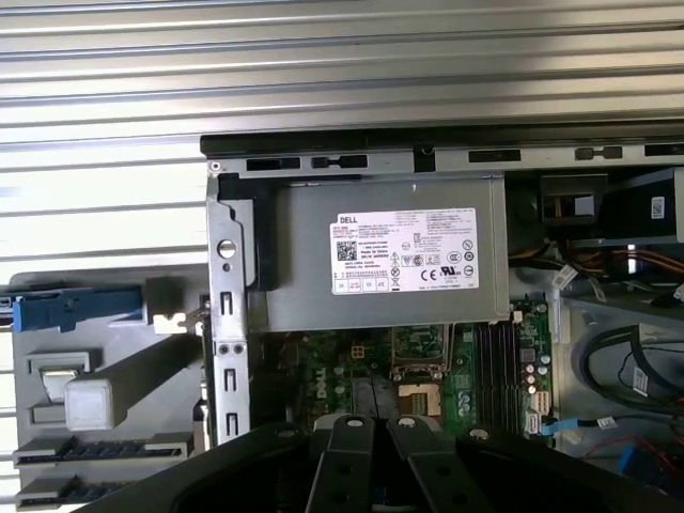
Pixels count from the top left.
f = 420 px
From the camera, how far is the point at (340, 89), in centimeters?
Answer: roughly 37.7 centimeters
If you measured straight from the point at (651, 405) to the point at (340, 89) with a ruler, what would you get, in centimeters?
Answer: roughly 39.0 centimeters
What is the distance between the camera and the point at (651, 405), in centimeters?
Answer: roughly 36.5 centimeters
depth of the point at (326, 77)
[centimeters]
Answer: roughly 37.7 centimeters
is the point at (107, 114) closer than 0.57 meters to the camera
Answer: yes
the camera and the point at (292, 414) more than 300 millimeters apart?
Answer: no
